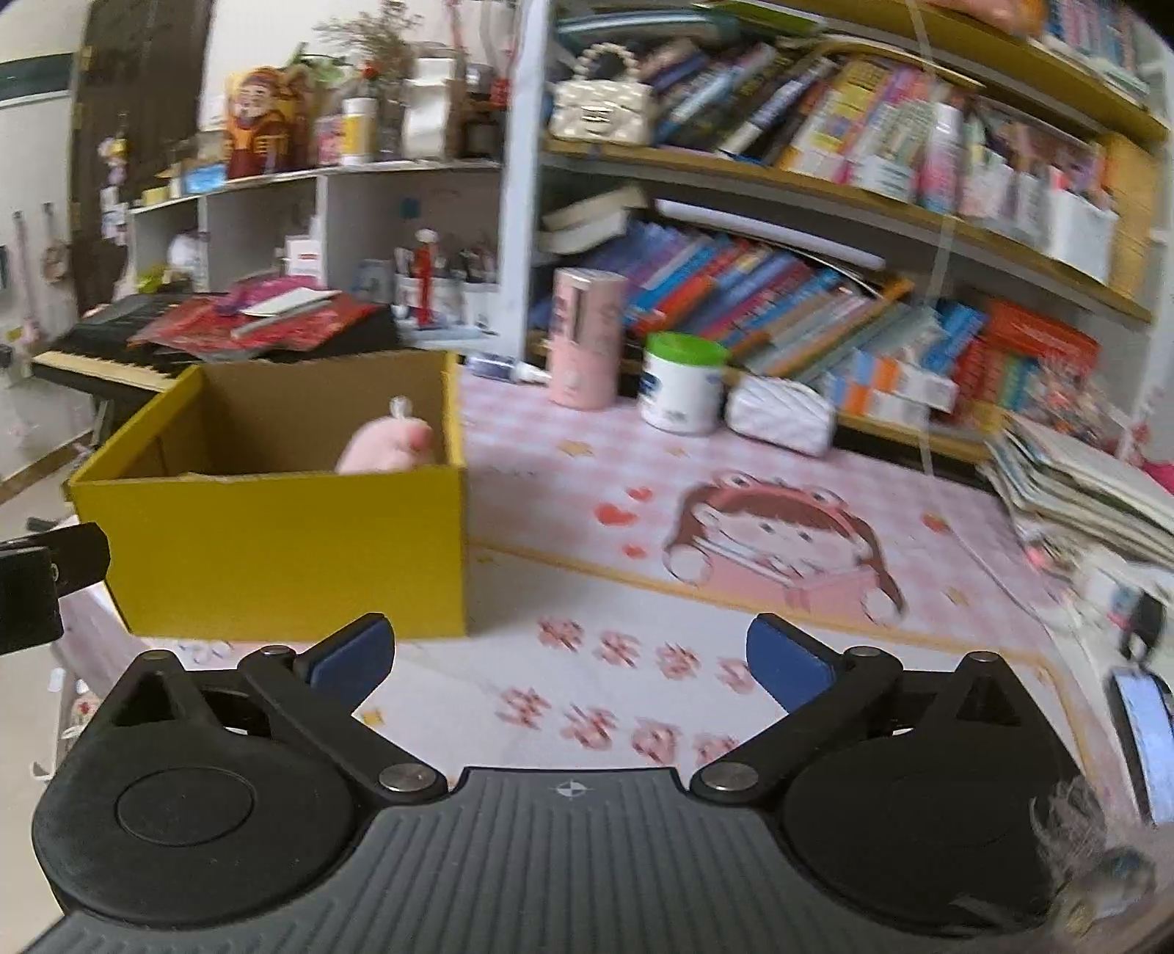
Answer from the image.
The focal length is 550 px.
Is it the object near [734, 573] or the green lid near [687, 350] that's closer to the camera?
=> object near [734, 573]
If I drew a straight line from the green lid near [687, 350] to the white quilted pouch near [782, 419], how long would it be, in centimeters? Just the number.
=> 13.7
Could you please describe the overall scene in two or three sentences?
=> A black gripper is held over a desk in a cluttered room, with a keyboard instrument and shelves of books and small items in the background. An open box stands on the left of the desk, and several containers are lined up near the bookshelf. Papers and a phone-like device are on the right side.
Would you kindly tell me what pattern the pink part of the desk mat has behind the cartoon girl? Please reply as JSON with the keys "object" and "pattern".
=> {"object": "desk mat", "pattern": "checked"}
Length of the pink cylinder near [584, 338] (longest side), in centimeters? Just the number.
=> 17.0
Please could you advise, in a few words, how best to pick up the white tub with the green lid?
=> Grip its sides gently, keeping it upright.
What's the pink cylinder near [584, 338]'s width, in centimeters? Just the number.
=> 8.8
